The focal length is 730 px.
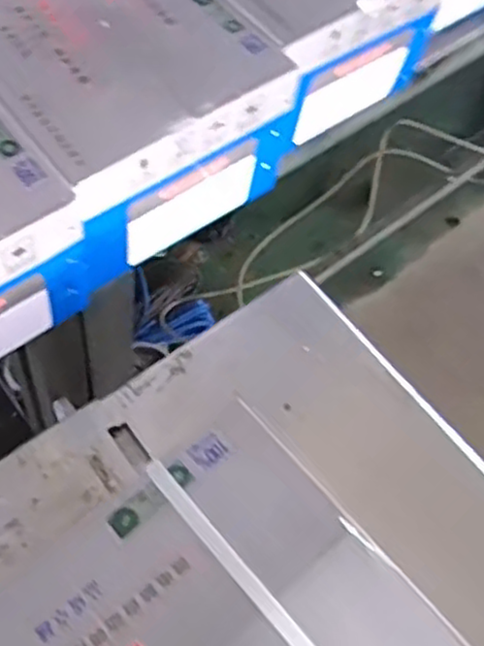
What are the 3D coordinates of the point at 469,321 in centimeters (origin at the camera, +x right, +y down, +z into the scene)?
(50.6, -0.6, 168.7)

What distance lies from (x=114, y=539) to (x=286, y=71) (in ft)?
1.331

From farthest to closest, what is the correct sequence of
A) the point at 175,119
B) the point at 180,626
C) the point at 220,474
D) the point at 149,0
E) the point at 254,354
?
1. the point at 254,354
2. the point at 149,0
3. the point at 175,119
4. the point at 220,474
5. the point at 180,626

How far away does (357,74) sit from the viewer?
29.65 inches

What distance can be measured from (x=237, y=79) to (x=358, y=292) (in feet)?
3.678

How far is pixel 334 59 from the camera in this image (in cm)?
68.4

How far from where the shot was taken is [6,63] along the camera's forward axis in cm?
57.6

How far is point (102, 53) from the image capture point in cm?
60.2

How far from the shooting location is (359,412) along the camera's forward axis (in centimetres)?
73.4

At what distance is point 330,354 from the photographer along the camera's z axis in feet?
2.475

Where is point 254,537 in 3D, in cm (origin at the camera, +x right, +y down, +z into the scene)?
(0.7, 13.8, 48.1)

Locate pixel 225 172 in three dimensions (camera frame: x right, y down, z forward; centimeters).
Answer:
(-1.6, -14.1, 67.4)

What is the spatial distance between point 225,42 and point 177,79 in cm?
6.4

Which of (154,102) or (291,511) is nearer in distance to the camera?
(291,511)

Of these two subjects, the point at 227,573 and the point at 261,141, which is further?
the point at 261,141

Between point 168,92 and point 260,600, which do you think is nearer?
point 260,600

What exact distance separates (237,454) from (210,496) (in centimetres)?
3.3

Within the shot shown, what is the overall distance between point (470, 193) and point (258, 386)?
1256mm

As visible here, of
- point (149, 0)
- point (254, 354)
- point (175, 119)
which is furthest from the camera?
point (254, 354)

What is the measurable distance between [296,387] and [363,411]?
6.9 centimetres

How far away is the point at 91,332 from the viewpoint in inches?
36.23

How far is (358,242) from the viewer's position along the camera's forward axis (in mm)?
1522

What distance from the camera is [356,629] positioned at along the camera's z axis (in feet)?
1.539
